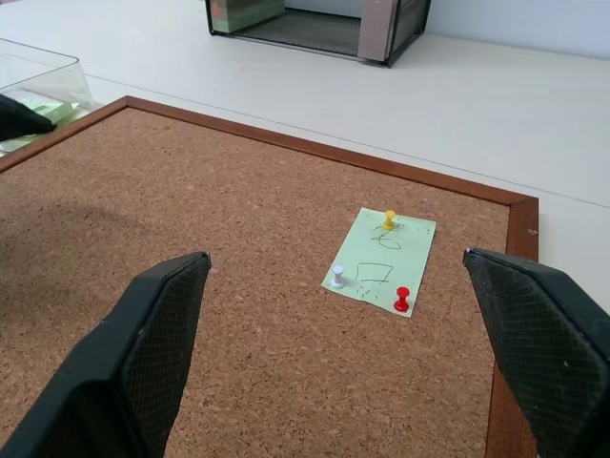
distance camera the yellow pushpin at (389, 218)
241 mm.
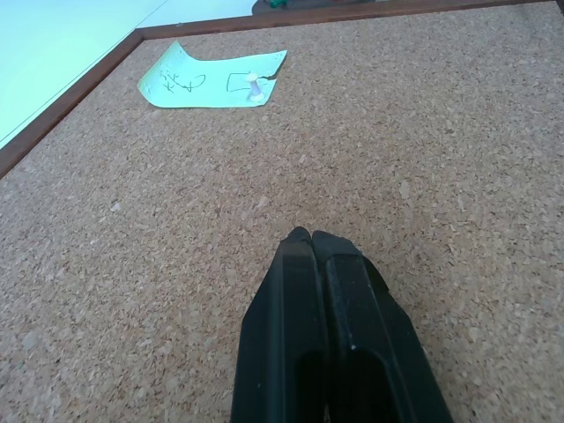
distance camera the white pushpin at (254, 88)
172 mm.
